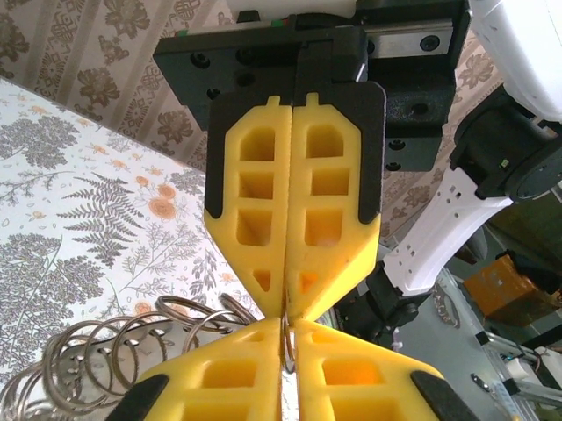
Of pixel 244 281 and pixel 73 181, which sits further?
pixel 73 181

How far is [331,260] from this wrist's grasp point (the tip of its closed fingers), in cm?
2.4

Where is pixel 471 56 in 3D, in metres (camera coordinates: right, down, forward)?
(0.347, -0.287, 0.627)

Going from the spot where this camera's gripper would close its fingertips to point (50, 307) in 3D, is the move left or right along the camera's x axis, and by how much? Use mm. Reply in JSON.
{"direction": "left", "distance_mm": 226}

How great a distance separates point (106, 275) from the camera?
383 millimetres

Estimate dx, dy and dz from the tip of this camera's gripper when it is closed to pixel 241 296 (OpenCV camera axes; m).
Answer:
(-0.063, 0.087, 0.390)

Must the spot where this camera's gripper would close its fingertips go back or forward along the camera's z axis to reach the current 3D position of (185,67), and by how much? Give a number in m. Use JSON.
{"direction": "forward", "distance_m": 0.024}

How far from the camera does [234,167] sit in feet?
0.329

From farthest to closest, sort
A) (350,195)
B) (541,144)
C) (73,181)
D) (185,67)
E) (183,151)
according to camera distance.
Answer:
(183,151) > (73,181) > (541,144) > (185,67) > (350,195)

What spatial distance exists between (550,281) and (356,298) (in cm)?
353.4

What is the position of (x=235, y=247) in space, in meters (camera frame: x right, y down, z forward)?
(-0.014, 0.010, 0.097)

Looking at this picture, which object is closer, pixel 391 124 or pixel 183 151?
pixel 391 124

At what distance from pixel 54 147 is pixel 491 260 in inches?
152.23

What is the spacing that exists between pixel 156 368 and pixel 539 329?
436.8cm

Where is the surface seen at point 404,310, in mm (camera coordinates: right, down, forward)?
(178, 147, 505)

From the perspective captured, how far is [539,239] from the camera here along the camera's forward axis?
3.507 m

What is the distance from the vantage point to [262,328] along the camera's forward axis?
0.083 m

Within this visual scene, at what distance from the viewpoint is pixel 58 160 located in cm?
45.2

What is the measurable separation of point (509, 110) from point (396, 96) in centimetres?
28.5

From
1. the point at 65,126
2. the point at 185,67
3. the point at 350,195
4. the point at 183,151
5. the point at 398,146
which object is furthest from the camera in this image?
the point at 183,151

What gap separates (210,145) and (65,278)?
33.5 cm

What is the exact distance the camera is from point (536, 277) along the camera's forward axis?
317.3 cm

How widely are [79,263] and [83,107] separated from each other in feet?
1.198

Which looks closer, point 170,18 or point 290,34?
point 290,34

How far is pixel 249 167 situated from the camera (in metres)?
0.099

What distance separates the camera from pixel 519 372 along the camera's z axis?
0.845 metres

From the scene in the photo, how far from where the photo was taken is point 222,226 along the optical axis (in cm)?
9.8
